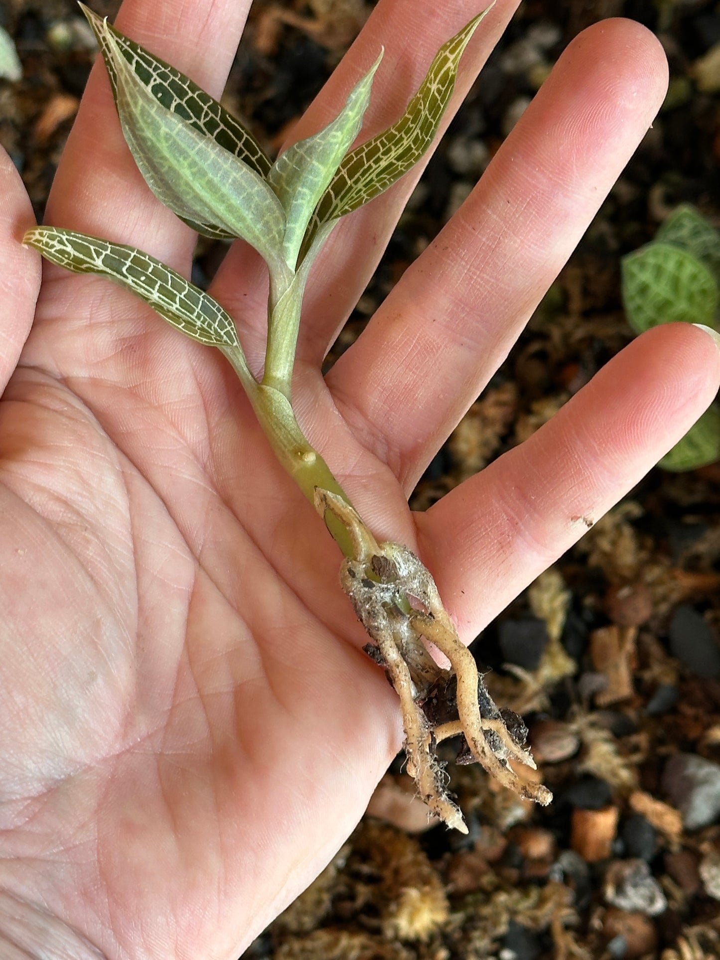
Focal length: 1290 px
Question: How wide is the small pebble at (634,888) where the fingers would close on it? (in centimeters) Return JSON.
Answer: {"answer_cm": 0.8}

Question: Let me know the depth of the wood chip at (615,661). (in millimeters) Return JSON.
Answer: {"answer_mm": 235}

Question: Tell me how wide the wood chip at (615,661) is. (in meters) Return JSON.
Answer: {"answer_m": 0.008}

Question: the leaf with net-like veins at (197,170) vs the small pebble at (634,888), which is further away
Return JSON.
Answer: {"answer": "small pebble"}

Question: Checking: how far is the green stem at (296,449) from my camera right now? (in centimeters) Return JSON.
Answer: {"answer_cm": 18.4}

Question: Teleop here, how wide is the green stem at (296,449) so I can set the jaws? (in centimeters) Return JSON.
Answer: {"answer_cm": 0.5}

